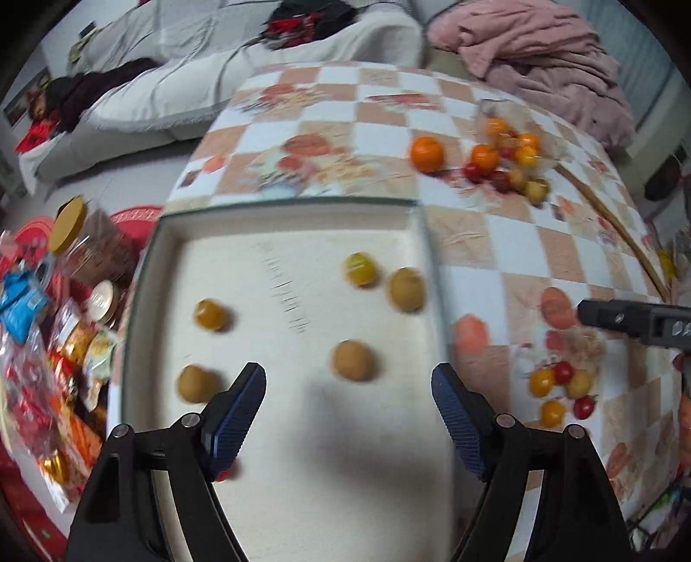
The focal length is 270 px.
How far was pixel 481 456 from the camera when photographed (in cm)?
6.0

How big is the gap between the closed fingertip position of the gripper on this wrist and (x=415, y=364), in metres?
0.060

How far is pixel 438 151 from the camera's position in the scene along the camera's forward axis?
0.217 metres

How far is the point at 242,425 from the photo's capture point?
83 millimetres

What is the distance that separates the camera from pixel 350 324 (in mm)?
177

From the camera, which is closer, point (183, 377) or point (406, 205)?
point (183, 377)

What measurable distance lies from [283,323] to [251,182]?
14.8 cm

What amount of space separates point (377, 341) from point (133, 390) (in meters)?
0.177

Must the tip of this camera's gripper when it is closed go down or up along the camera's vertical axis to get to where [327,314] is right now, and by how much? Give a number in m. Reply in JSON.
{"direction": "up", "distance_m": 0.022}

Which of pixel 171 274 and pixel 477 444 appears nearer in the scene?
pixel 477 444

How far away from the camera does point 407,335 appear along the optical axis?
0.176 metres

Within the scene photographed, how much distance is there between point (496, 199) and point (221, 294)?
272 mm

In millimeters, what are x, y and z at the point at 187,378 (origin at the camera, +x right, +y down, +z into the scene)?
(-98, 50, 136)

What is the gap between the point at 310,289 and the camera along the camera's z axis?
185 millimetres

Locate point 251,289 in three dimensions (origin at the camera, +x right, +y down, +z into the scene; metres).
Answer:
(-0.070, -0.004, 0.184)

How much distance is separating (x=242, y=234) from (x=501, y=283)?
218mm

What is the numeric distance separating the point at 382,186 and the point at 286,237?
0.335 ft

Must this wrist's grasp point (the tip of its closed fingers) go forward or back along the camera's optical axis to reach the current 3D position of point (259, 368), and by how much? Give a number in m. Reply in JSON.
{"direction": "back", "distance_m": 0.023}

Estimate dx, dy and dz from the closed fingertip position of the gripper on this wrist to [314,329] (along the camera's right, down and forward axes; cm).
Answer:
(-2.2, -1.2, 4.4)

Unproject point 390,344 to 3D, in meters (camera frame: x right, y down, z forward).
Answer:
(0.028, 0.032, 0.173)

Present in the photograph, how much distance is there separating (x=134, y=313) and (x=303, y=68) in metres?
0.449

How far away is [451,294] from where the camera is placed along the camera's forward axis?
0.193 m

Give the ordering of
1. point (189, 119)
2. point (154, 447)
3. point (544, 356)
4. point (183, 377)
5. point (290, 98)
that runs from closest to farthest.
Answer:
point (154, 447) → point (183, 377) → point (544, 356) → point (290, 98) → point (189, 119)

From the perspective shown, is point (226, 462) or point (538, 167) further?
point (538, 167)

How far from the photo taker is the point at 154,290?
0.552 ft

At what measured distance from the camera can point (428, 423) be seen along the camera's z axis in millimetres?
154

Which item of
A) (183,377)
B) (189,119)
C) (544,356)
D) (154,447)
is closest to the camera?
(154,447)
